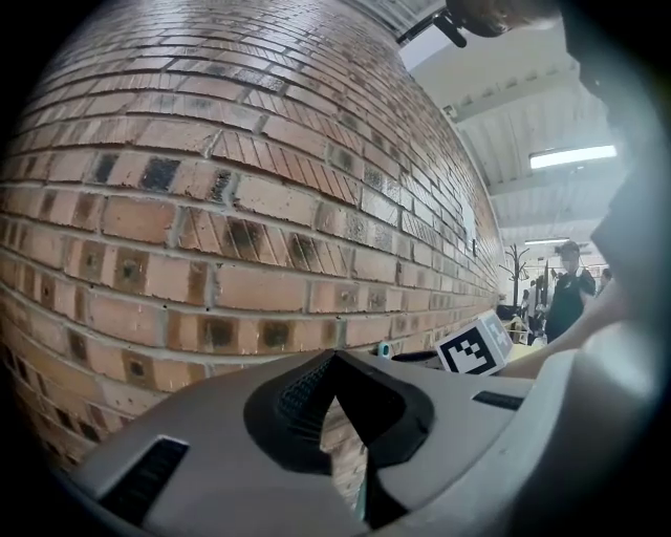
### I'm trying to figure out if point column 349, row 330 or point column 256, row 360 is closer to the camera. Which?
point column 256, row 360

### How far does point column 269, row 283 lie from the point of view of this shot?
19 centimetres

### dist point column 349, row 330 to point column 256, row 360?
15 centimetres

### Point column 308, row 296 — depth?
22 centimetres

